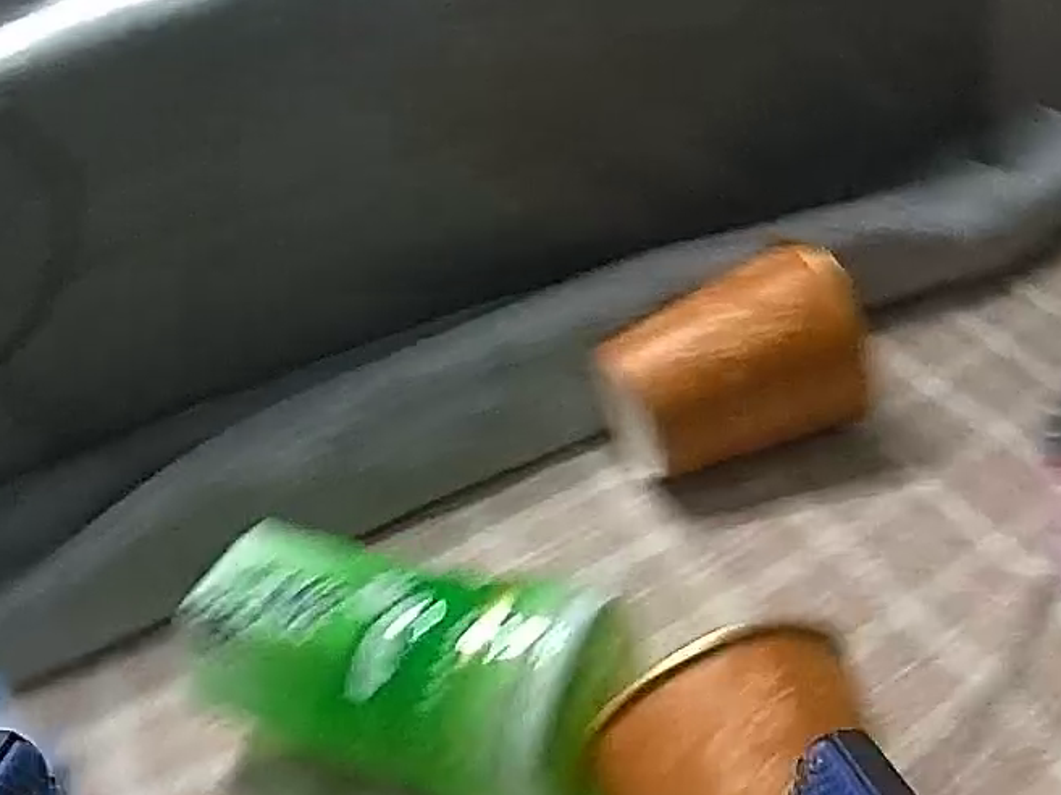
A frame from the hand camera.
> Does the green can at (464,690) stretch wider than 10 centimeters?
Nope.
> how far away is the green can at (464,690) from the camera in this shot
22.8 centimeters.
